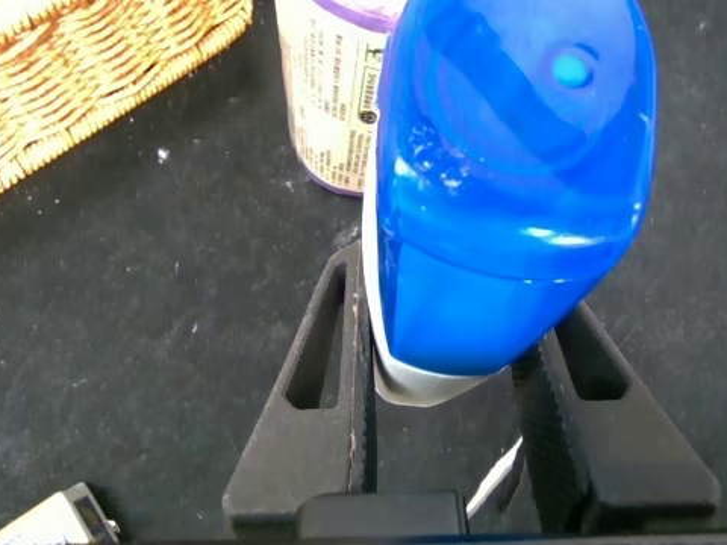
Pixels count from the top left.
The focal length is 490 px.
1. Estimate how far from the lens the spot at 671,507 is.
6.2 cm.
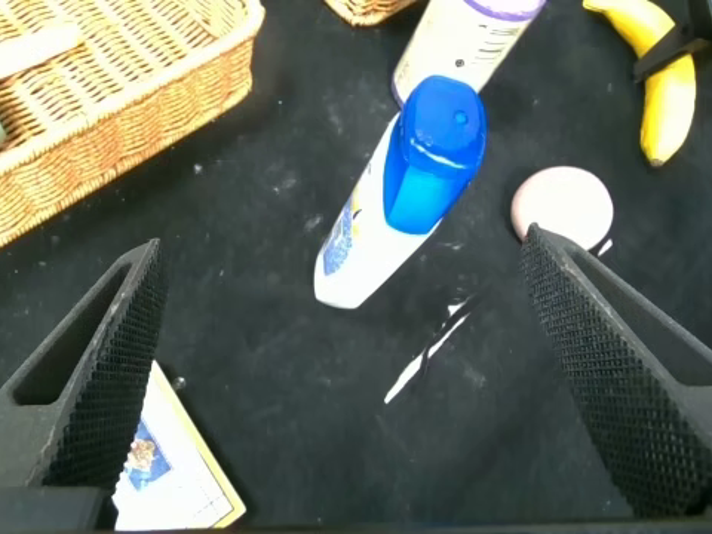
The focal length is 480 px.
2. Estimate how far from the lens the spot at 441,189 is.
18.3 cm.
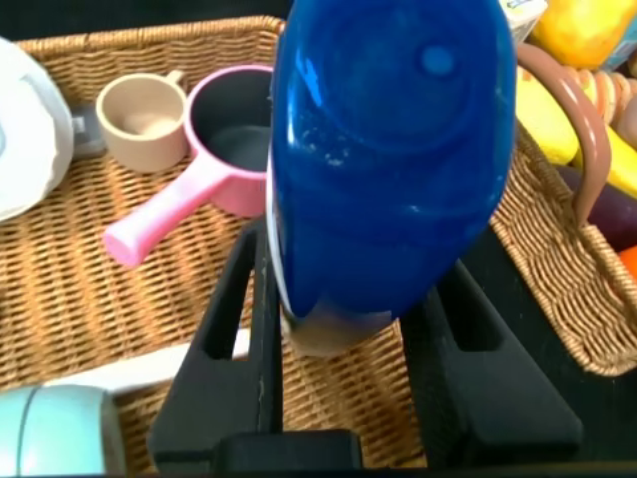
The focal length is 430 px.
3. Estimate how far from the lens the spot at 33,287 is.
23.9 cm.
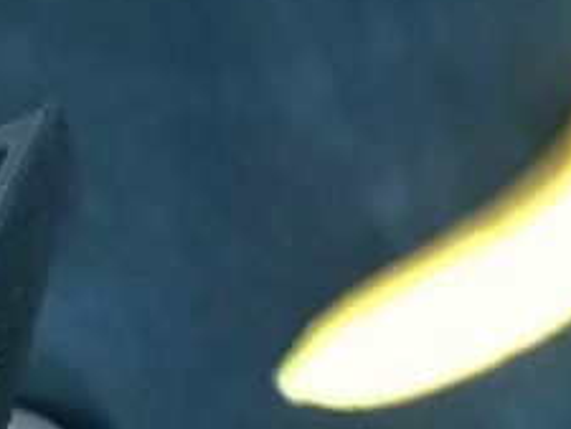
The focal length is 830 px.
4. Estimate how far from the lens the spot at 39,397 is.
30.2 cm.
